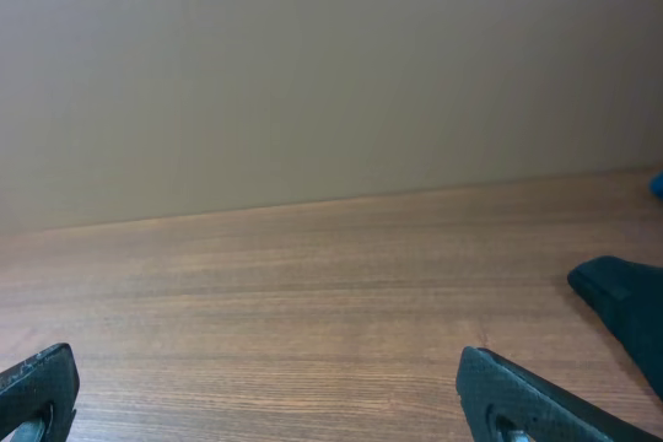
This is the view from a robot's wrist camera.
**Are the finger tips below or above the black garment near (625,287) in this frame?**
In the frame, the finger tips are below the black garment near (625,287).

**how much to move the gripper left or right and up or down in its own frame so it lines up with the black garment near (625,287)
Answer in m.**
Shift 0.271 m right and 0.105 m down.

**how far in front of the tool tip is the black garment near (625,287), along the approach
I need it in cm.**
That'd be 18.8 cm.

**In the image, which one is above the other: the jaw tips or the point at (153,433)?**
The jaw tips appear above the point at (153,433) in the image.

